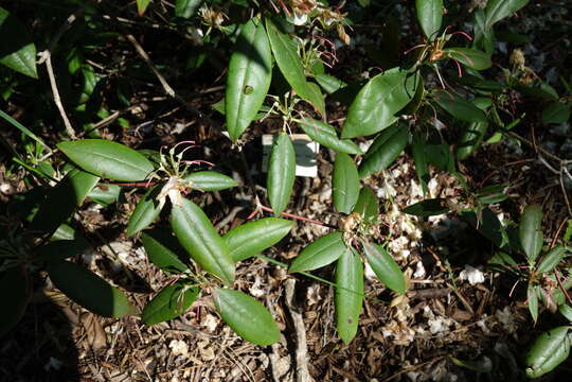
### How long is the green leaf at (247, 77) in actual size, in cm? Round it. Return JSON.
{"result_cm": 12}

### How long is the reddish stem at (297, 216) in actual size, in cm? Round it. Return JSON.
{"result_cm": 10}

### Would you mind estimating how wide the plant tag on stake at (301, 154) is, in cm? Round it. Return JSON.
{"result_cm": 8}

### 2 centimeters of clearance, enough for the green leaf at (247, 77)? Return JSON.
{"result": false}

